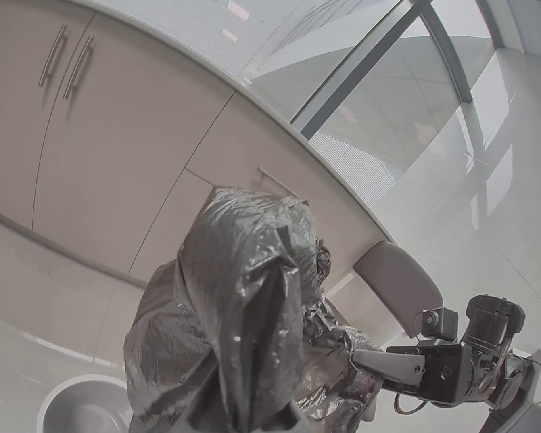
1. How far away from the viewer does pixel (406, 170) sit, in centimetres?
Approx. 134.4 cm
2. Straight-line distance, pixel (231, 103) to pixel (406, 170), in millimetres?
Approx. 1375 mm
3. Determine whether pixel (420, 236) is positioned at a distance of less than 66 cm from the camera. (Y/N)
N
